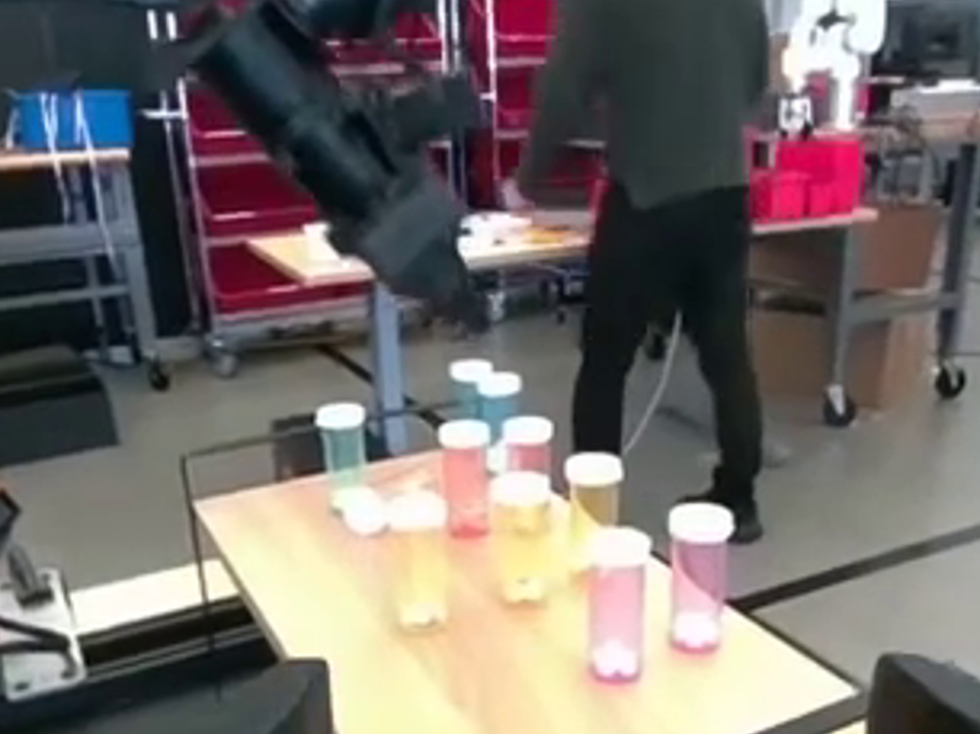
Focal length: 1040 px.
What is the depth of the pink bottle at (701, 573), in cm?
45.7
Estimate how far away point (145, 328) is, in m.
4.240
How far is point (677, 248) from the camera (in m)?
2.202
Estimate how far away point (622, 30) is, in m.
1.956
